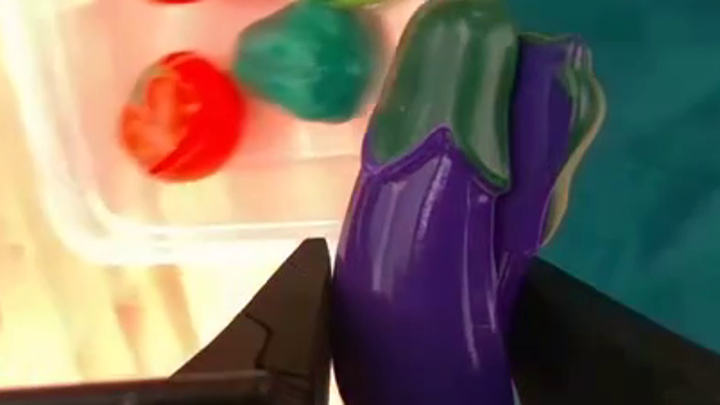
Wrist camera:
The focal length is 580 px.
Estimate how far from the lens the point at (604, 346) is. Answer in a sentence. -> That's 72 mm.
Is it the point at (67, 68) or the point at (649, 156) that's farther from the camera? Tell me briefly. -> The point at (67, 68), I'd say.
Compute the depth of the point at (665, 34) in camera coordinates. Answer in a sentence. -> The camera is 204 mm from the point at (665, 34).
